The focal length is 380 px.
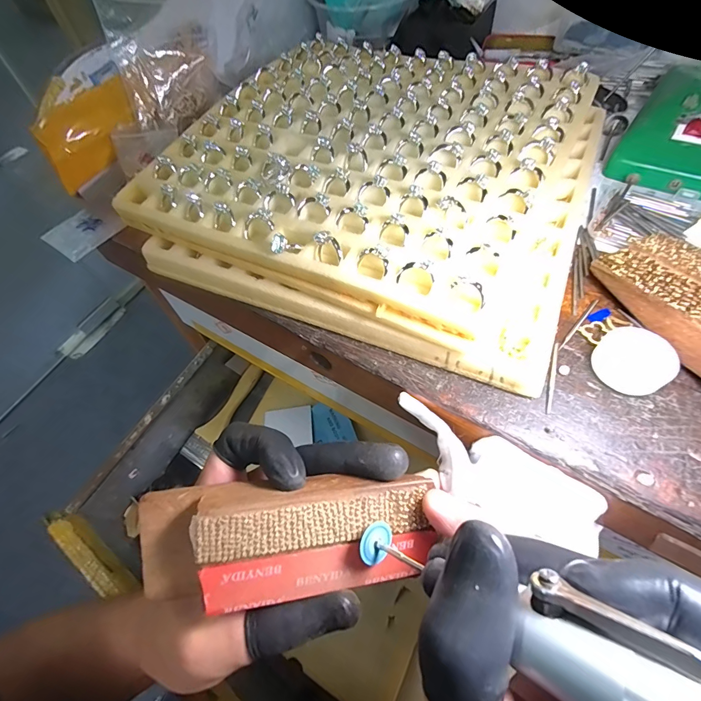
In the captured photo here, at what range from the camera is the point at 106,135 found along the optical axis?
298mm

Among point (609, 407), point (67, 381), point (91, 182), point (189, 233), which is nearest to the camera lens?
point (609, 407)

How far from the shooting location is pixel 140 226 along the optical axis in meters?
0.26

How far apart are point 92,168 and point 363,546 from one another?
0.34 m

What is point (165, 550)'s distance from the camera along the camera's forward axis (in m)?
0.16

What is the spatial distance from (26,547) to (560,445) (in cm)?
148.7

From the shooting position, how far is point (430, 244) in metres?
0.20

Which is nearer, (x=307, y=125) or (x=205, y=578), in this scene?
(x=205, y=578)

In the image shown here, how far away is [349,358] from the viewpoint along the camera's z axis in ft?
0.69

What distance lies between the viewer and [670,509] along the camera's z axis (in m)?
0.16

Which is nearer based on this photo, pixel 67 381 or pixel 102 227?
pixel 102 227

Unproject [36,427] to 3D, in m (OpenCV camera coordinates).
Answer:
(-1.044, 0.256, 1.249)

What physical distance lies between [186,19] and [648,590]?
0.44m

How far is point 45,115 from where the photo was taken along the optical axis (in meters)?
0.27

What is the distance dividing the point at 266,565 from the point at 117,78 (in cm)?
35.2

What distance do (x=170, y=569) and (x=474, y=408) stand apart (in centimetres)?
15.7

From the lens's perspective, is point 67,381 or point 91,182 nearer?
point 91,182

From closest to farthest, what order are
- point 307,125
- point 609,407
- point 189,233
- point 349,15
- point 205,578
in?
point 205,578, point 609,407, point 189,233, point 307,125, point 349,15

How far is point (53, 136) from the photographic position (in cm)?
27.5

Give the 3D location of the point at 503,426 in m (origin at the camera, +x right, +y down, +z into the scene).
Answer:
(0.074, 0.037, 0.181)

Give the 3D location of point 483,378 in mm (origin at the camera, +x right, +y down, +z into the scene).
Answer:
(67, 14, 190)

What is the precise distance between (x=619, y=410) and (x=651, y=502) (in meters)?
0.04

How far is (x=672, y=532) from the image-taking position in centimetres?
16.2
